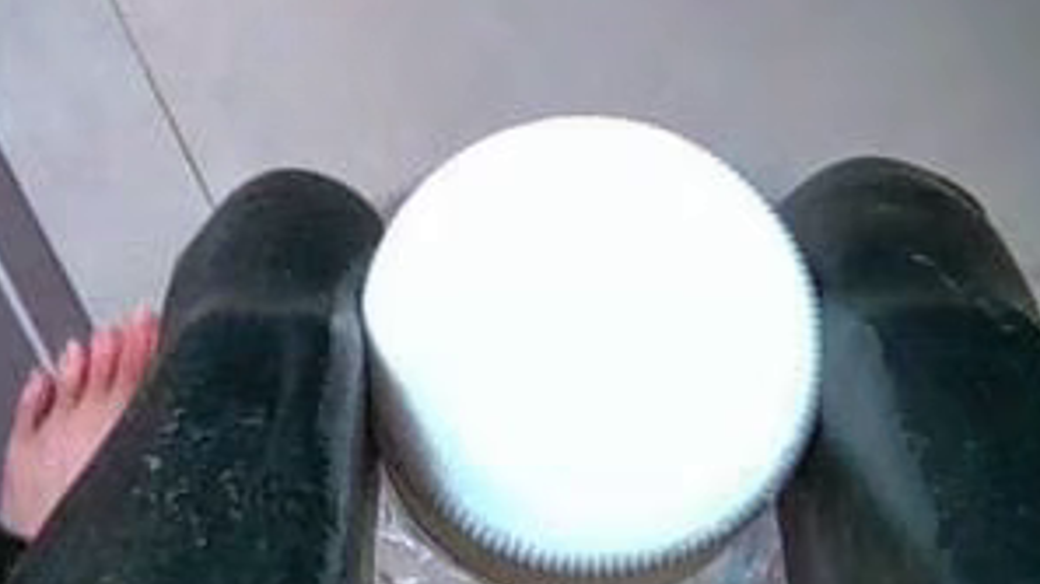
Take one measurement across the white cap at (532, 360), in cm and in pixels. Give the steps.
Real size ≈ 2.6 cm
Edge pixels: (372, 360), (817, 360)
Apparent size = 817 - 372 = 445 px
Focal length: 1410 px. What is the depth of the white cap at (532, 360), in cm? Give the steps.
Distance from the camera = focal length · real size / apparent size = 1410 · 2.6 / 445 = 8.2 cm
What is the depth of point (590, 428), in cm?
7.9
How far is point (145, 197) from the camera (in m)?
0.689
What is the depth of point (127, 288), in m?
0.690
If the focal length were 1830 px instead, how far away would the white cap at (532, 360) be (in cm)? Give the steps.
Distance from the camera = focal length · real size / apparent size = 1830 · 2.6 / 445 = 10.7 cm
